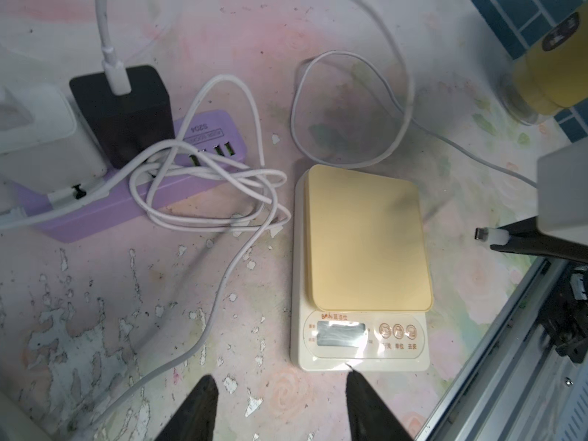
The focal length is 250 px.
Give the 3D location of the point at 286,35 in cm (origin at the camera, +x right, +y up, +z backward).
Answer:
(-1.0, 21.0, -31.4)

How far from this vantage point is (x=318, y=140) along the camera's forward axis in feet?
0.935

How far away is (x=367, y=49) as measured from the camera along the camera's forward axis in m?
0.360

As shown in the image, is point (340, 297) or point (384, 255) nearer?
point (340, 297)

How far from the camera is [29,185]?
0.132 meters

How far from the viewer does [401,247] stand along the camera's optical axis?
0.239 meters

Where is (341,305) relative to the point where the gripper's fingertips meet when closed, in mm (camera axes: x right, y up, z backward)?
(44, -9, -109)

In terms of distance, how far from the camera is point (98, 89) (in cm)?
13.5

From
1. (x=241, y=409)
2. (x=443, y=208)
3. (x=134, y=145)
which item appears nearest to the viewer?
(x=134, y=145)

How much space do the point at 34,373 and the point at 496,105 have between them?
64.6 centimetres

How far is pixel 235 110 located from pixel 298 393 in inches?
10.10

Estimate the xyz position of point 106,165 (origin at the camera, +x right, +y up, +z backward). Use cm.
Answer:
(-12.5, 3.4, -15.9)

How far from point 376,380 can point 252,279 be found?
14.8 centimetres

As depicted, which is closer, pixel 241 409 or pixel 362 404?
pixel 362 404

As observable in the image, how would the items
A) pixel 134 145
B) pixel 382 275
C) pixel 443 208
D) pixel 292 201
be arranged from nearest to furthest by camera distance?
1. pixel 134 145
2. pixel 382 275
3. pixel 292 201
4. pixel 443 208

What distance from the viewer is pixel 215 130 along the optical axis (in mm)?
209

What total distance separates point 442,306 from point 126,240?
322 mm

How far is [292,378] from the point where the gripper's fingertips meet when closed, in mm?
130

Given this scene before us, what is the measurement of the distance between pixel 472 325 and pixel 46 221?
15.87 inches

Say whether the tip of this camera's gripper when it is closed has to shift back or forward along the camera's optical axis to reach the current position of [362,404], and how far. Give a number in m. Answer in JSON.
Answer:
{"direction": "back", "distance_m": 0.020}

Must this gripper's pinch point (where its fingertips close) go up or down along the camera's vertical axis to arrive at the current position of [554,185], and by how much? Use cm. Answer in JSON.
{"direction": "up", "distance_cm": 7.0}

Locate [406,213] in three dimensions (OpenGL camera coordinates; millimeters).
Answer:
(111, 5, -254)

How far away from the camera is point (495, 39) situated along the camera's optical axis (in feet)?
1.667

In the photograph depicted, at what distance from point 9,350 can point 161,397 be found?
0.101 meters

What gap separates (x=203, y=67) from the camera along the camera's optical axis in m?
0.259

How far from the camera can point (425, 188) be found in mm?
324
